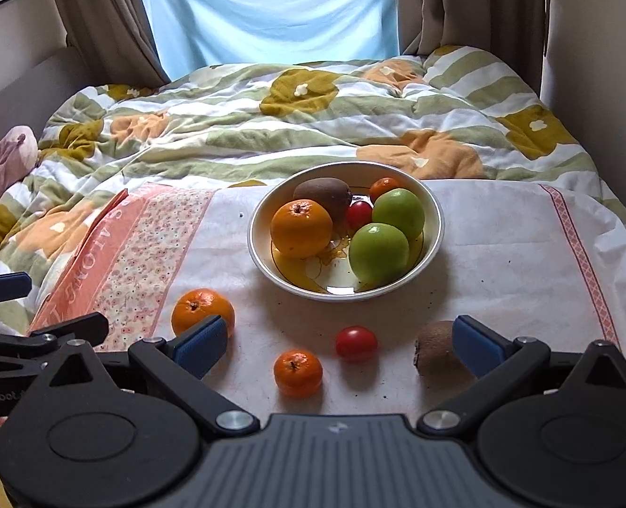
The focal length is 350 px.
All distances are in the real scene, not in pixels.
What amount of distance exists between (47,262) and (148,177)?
0.378 meters

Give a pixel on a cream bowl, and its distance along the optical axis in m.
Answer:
(431,247), 0.314 m

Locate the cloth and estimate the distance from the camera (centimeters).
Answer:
(496, 251), 33.3 centimeters

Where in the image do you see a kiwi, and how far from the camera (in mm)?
[436, 347], 239 mm

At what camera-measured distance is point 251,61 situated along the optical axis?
144.9 cm

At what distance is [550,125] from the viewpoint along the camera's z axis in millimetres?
720

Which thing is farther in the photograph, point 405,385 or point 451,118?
point 451,118

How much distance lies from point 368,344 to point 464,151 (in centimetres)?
60.9

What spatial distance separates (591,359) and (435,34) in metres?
1.307

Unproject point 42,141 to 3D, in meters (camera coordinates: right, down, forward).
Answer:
(-1.064, -0.413, 1.014)

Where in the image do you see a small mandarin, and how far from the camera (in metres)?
(297,372), 0.256 metres

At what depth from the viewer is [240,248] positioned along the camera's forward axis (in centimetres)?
39.6

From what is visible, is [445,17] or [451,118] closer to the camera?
[451,118]

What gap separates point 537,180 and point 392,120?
0.388 metres

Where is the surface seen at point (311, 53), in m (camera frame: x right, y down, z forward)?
(-0.020, -0.896, 1.391)

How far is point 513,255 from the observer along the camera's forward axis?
327 mm

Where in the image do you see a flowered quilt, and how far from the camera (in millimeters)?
(284, 110), 952 millimeters

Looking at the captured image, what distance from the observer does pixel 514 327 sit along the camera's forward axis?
0.274m

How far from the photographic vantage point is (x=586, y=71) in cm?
77.0

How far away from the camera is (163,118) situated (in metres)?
1.041

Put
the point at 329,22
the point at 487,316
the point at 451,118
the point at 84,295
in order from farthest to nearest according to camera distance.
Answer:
the point at 329,22
the point at 451,118
the point at 84,295
the point at 487,316

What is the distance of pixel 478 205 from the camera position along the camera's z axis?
1.256ft

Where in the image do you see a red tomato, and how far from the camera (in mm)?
(356, 343), 272 mm
